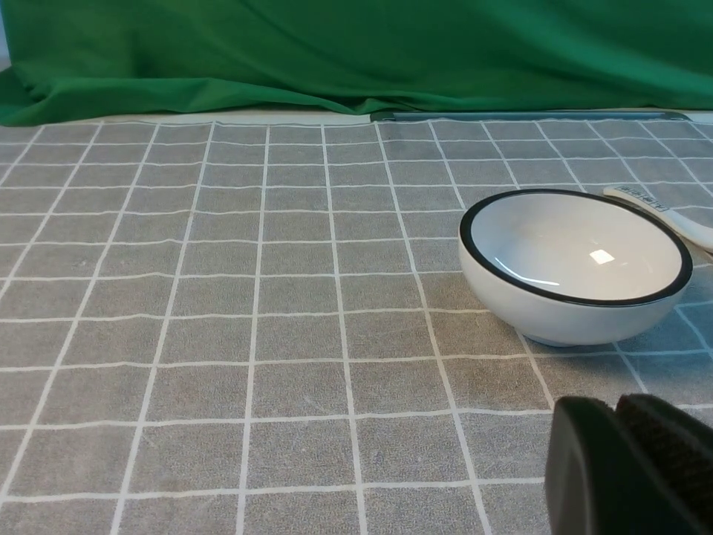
How wide must the gripper open to fit around the bowl at pixel (579, 268) (inches)? Round it.
=> 4 inches
Looking at this photo, what's the depth of the bowl at pixel (579, 268) (inches)? Round it.
=> 15 inches
